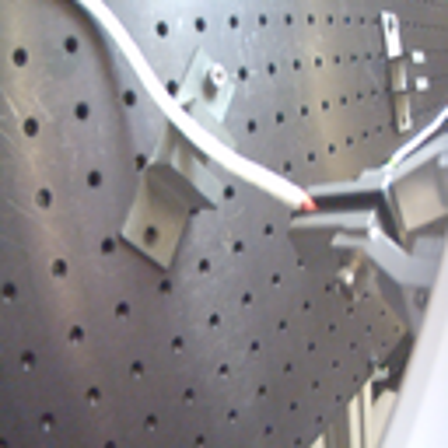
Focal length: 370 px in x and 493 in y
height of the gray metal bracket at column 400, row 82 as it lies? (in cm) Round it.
approx. 3 cm

